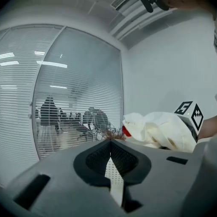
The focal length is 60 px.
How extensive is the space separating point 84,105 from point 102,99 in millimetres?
241

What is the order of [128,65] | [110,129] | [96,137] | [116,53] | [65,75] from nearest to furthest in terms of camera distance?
[65,75], [96,137], [110,129], [116,53], [128,65]

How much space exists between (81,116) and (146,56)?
4.780ft

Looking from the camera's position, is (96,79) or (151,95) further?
(151,95)

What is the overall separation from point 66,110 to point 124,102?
776 millimetres

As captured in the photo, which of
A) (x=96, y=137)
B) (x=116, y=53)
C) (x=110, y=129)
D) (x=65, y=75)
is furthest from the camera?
(x=116, y=53)

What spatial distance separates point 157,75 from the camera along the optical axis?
782 mm

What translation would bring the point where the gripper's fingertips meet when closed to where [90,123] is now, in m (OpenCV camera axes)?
(-0.205, 0.115, 0.578)

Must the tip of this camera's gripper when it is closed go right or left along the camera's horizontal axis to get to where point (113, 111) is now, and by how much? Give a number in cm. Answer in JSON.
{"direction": "right", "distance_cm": 5.6}

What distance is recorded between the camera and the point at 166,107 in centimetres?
68.0

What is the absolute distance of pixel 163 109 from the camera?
72.3cm

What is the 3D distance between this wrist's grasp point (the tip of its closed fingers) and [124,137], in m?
0.453

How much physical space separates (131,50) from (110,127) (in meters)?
1.723

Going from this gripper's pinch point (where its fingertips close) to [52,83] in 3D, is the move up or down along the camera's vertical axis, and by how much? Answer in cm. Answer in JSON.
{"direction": "up", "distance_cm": 28.4}

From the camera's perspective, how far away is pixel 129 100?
3.457 feet

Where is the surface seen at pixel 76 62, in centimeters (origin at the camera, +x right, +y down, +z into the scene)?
(-36.9, -52.1, 58.9)

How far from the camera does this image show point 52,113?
1.548ft

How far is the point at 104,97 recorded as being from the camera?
79.0cm

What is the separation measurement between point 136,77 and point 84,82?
0.936 m

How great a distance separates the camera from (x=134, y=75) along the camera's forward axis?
110.1 cm

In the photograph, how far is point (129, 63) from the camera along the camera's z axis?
1162mm

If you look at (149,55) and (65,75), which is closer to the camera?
(65,75)

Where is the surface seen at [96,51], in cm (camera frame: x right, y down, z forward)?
(-17.7, -81.5, 73.4)

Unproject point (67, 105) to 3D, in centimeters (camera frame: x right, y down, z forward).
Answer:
(-39.3, -3.0, 55.7)

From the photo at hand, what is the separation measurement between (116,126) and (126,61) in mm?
1249

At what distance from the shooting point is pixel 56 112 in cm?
49.3

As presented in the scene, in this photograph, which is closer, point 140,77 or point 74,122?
point 74,122
